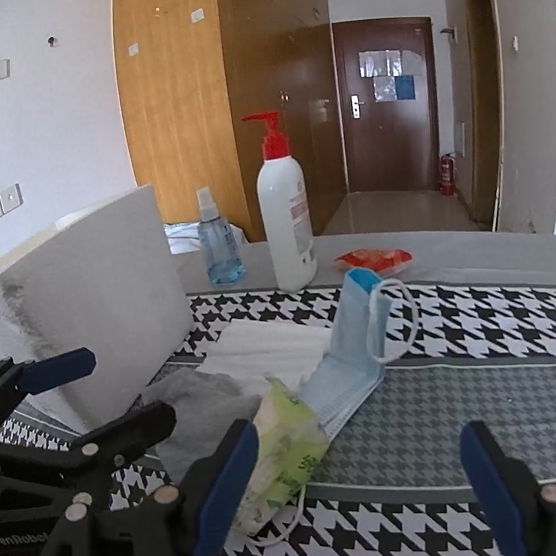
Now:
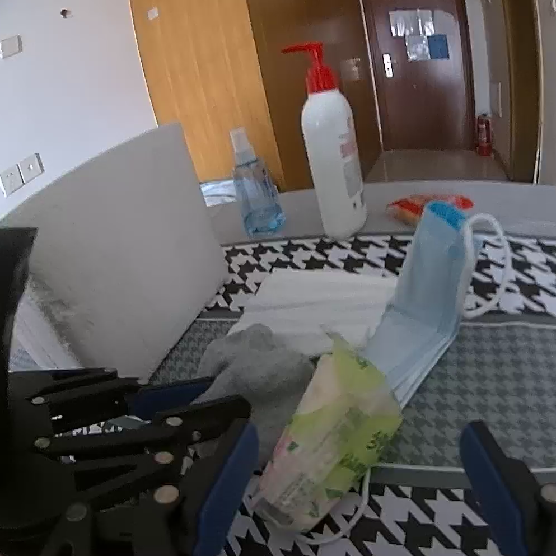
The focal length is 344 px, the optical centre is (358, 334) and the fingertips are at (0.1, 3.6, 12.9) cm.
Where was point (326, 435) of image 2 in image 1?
[266, 456]
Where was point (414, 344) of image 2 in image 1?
[345, 385]
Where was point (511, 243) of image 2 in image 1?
[444, 292]
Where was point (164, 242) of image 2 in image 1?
[138, 295]
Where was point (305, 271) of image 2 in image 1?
[260, 321]
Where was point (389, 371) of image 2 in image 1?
[322, 408]
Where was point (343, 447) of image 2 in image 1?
[279, 466]
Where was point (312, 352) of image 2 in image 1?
[257, 392]
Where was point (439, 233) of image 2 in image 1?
[357, 296]
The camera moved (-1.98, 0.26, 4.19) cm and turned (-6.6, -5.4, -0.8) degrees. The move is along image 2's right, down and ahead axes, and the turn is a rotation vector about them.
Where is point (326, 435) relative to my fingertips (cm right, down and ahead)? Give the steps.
Match in image 1: (266, 456)
Lens distortion: too large to triangulate
Estimated depth ≈ 13.5 cm
Right of the camera = (x − centre x) × depth ÷ focal length = (326 − 358) × 13.5 ÷ 344 = -1.3 cm
Down from the camera = (y − centre y) × depth ÷ focal length = (435 − 334) × 13.5 ÷ 344 = 4.0 cm
Offset = (right, down, depth) − fingertips = (-1.3, 4.0, 13.5) − (0.1, 3.6, 12.9) = (-1.4, 0.4, 0.6) cm
Between the fingers? yes
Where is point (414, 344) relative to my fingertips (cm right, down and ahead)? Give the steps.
Match in image 1: (345, 385)
Lens distortion: small
With the camera's turn undone = (345, 385) rotated by (6.6, 5.4, 0.8) degrees = (377, 345)
Shift in x = 377 − 414 = -37 px
Pixels from centre = 377 − 358 = 19 px
Depth = (focal length × move right − pixels from centre × move ahead) ÷ shift = (344 × (-1.98) − 19 × 4.19) ÷ (-37) = (-681.12 − 79.61) ÷ (-37) = -760.73 ÷ (-37) = 20.6 cm
Right of the camera = (x − centre x) × depth ÷ focal length = (414 − 358) × 20.6 ÷ 344 = 3.4 cm
Down from the camera = (y − centre y) × depth ÷ focal length = (344 − 334) × 20.6 ÷ 344 = 0.6 cm
Offset = (right, down, depth) − fingertips = (3.4, 0.6, 20.6) − (0.1, 3.6, 12.9) = (3.3, -3.0, 7.7) cm
Between the fingers? no
